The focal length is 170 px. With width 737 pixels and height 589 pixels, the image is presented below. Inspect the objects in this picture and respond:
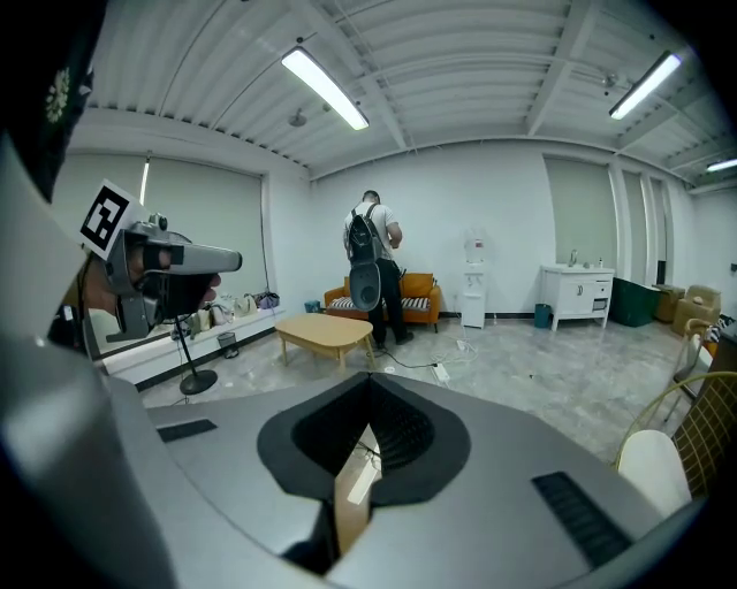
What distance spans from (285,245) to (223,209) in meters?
1.10

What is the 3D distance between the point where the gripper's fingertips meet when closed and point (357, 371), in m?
1.58

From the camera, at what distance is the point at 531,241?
1.92m

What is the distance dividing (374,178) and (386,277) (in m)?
2.04

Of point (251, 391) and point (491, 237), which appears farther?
point (491, 237)

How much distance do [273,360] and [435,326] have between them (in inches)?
78.69

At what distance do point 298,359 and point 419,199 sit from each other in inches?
108.96

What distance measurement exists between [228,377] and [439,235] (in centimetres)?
320.4

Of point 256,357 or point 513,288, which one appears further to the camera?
point 513,288

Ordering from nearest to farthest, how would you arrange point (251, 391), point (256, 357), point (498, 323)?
point (251, 391) → point (256, 357) → point (498, 323)

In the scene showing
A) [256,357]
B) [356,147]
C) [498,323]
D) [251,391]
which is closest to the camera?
[251,391]

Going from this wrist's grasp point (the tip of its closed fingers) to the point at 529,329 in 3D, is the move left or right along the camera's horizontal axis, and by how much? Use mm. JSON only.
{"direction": "right", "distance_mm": 2081}

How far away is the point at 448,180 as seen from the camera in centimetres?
225.9

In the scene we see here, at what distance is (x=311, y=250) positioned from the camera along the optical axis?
3.31 m

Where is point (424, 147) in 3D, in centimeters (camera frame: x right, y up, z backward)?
(85.7, 225.5, -228.0)

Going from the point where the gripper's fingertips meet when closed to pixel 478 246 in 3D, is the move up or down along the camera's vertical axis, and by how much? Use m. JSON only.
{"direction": "up", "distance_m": 0.597}

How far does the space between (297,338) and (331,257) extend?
2220mm

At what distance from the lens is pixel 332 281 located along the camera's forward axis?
3373 millimetres

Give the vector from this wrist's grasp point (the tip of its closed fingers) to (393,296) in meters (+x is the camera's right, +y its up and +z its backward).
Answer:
(0.243, -0.023, -1.695)

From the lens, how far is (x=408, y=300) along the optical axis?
240.3 cm

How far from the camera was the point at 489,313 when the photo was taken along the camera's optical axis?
2.35 meters

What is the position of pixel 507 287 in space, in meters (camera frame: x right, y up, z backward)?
(1.998, 0.027, -2.180)

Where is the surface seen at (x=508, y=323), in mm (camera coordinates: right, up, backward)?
(1939, -493, -2067)

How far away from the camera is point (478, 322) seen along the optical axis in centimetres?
210.6

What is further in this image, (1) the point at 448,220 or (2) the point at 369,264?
(1) the point at 448,220

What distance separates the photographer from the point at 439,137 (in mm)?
2001

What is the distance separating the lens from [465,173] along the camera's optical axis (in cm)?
213.0
